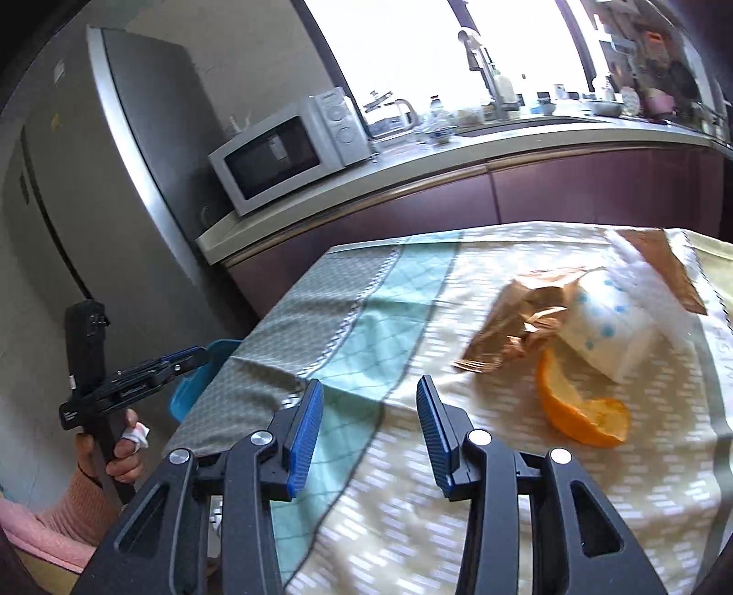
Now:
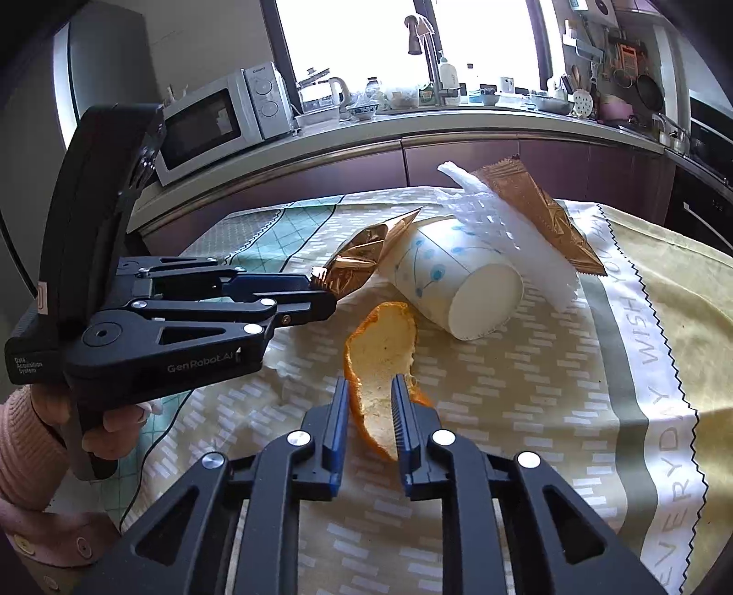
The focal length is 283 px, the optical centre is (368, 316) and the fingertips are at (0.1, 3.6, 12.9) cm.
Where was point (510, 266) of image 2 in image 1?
[652, 320]
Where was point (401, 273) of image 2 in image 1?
[569, 326]
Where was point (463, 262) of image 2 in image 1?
[627, 321]
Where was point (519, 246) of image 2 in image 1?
[657, 302]
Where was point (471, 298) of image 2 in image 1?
[631, 351]
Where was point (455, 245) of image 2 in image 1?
[615, 304]
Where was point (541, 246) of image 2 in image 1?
[669, 299]
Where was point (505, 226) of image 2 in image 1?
[651, 288]
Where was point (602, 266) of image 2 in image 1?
[703, 306]
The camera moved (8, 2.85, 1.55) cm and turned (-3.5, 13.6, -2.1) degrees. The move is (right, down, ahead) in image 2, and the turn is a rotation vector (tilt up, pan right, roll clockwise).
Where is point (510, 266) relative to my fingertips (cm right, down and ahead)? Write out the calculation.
In image 1: (652, 320)
Lens distortion: too large to triangulate
Depth ~ 13.7 cm
Right of the camera ~ 7.6 cm
Down from the camera ~ -2.7 cm
Offset = (right, down, depth) - fingertips = (7.6, -2.7, 13.7) - (0.1, 3.6, 12.9) = (7.5, -6.3, 0.8) cm
Would the fingertips close on that exact spot? no
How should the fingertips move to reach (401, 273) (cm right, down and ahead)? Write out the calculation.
In image 1: (569, 326)
Lens distortion: too large to triangulate
Depth ~ 17.6 cm
Right of the camera = (x - centre x) * depth / focal length = (401 - 368) * 17.6 / 283 = 2.1 cm
Down from the camera = (y - centre y) * depth / focal length = (273 - 316) * 17.6 / 283 = -2.7 cm
Offset = (right, down, depth) - fingertips = (2.1, -2.7, 17.6) - (0.1, 3.6, 12.9) = (2.0, -6.3, 4.7) cm
Would the fingertips close on that exact spot? no
